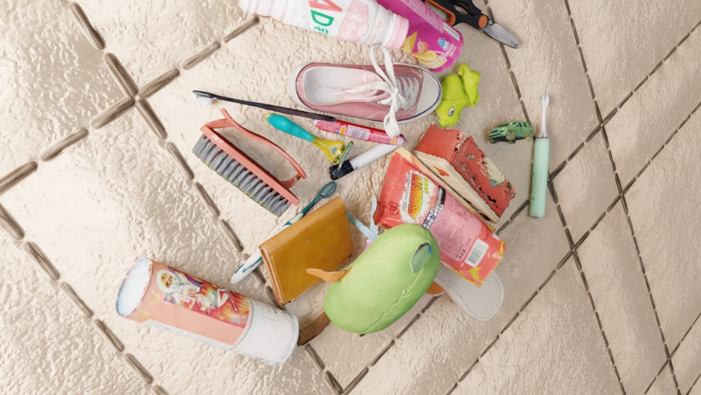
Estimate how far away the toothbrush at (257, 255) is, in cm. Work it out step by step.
Opposite edges: (230, 283), (335, 182)
Real size across the view ≈ 19.0 cm
Size in the image = √((335 − 230)² + (283 − 182)²) = 146 px
Focal length ≈ 620 px
Distance from the camera = focal length × real size / size in the image = 620 × 19.0 / 146 = 80.7 cm
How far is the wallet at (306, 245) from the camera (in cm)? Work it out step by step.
Opposite edges: (268, 277), (350, 224)
Real size across the view ≈ 13.0 cm
Size in the image = √((350 − 268)² + (277 − 224)²) = 98 px
Distance from the camera = focal length × real size / size in the image = 620 × 13.0 / 98 = 82.2 cm
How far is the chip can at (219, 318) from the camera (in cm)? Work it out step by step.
Opposite edges: (121, 283), (297, 342)
Real size across the view ≈ 22.0 cm
Size in the image = √((297 − 121)² + (342 − 283)²) = 186 px
Distance from the camera = focal length × real size / size in the image = 620 × 22.0 / 186 = 73.3 cm
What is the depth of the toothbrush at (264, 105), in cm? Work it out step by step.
Opposite edges: (195, 94), (335, 121)
Real size across the view ≈ 17.3 cm
Size in the image = √((335 − 195)² + (121 − 94)²) = 143 px
Distance from the camera = focal length × real size / size in the image = 620 × 17.3 / 143 = 75.0 cm
